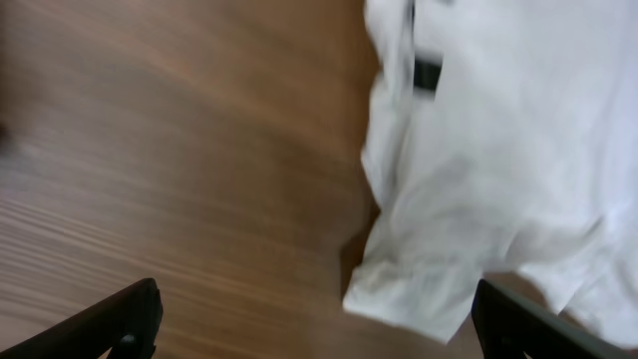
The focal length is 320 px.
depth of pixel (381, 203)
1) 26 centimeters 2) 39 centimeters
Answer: 1
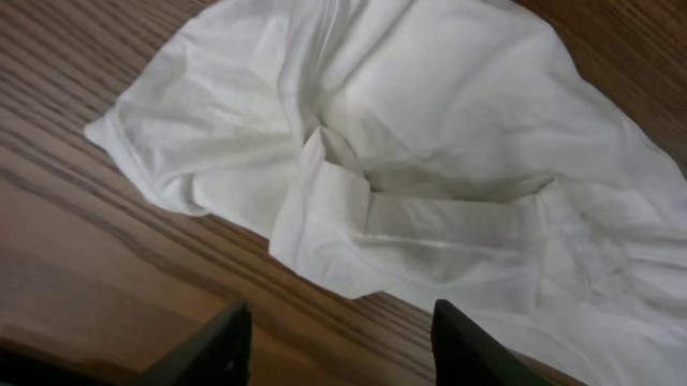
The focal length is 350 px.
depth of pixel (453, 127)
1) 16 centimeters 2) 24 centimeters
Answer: 1
